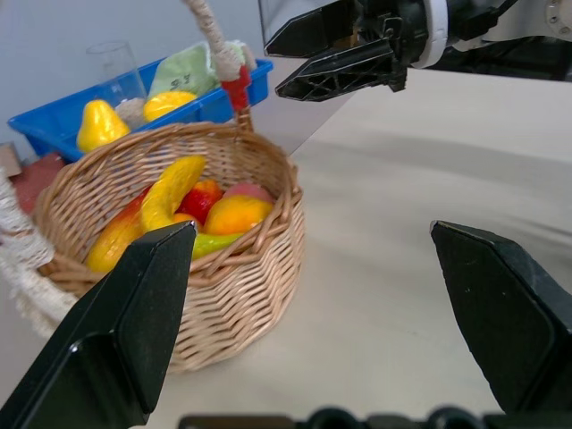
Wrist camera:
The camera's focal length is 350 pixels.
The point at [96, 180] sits 0.311 m from the camera.
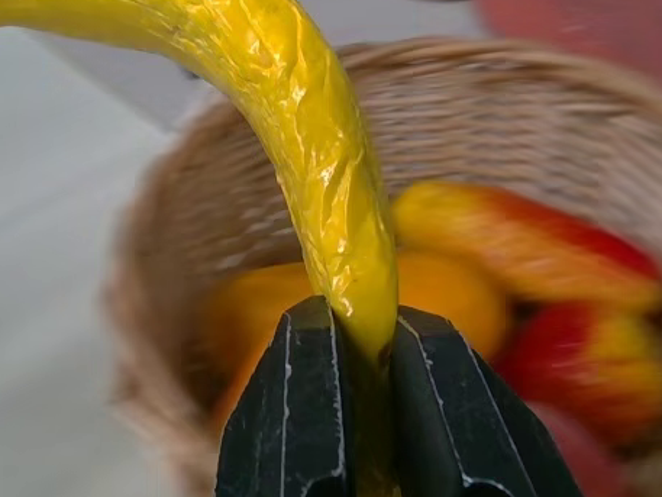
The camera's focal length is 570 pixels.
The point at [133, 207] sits 0.180 m from the camera.
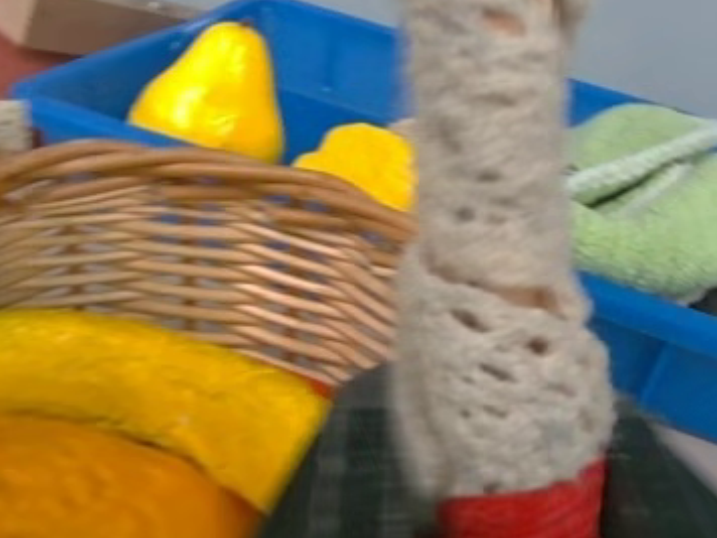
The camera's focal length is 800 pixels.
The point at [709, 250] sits 0.312 m from the camera.
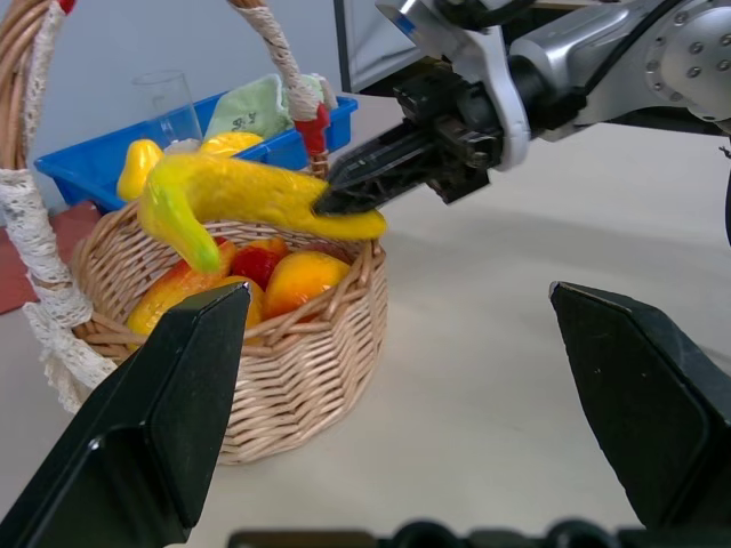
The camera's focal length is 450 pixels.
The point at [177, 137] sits 0.599 m from the camera.
